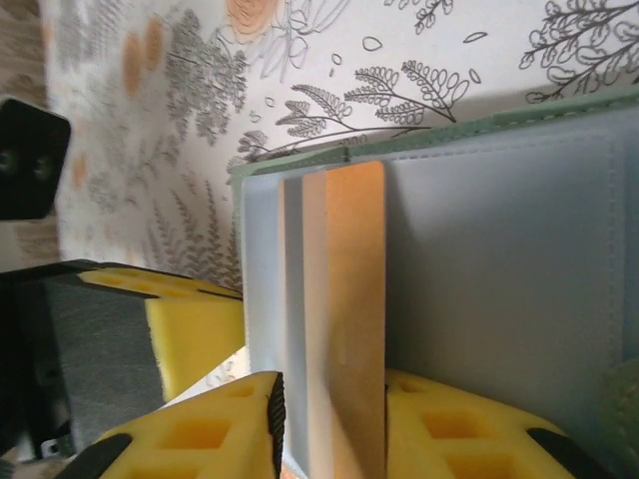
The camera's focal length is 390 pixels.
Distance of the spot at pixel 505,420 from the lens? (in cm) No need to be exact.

It's about 6cm away.

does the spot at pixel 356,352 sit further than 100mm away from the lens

Nope.

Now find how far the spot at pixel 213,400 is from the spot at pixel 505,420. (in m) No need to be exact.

0.05m

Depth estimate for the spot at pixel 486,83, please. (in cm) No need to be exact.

Close to 8cm.

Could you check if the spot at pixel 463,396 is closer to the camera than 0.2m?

Yep.

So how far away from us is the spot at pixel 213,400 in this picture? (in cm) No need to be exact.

Around 7cm.

